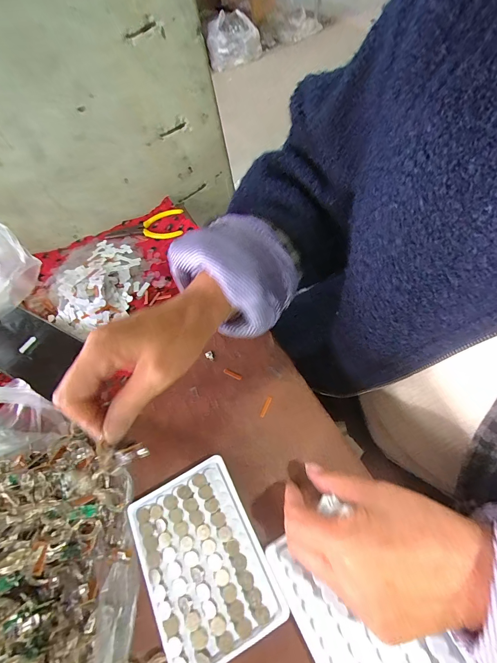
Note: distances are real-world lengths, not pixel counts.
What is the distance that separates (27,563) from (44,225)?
412 millimetres

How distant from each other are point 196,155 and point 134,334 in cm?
38.7

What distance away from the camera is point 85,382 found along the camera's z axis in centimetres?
21.2

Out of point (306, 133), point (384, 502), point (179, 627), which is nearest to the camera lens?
point (384, 502)

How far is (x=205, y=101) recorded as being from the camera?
1.462ft

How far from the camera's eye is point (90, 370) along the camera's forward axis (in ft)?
0.695

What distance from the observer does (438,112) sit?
0.555 feet

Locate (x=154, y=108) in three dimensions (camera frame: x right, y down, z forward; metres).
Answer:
(-0.125, -0.297, 0.408)

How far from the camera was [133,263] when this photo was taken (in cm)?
44.1

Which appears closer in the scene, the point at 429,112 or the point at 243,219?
the point at 429,112

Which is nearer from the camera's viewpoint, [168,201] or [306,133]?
[306,133]

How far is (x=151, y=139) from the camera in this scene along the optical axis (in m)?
0.434

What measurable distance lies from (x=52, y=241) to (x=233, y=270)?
0.374 m

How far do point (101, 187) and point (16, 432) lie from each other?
0.339 metres

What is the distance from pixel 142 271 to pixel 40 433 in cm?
23.1

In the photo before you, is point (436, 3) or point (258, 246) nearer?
point (436, 3)

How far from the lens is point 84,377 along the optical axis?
0.211 m

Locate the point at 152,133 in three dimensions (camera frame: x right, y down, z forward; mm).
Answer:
(-135, -277, 429)

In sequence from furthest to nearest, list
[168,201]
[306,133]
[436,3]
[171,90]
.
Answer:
1. [168,201]
2. [171,90]
3. [306,133]
4. [436,3]

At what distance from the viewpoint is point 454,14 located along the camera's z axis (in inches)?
5.98

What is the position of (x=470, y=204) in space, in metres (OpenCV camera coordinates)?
(0.132, -0.076, 0.183)

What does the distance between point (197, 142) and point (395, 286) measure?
40.5 centimetres

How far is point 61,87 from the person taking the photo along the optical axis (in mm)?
341
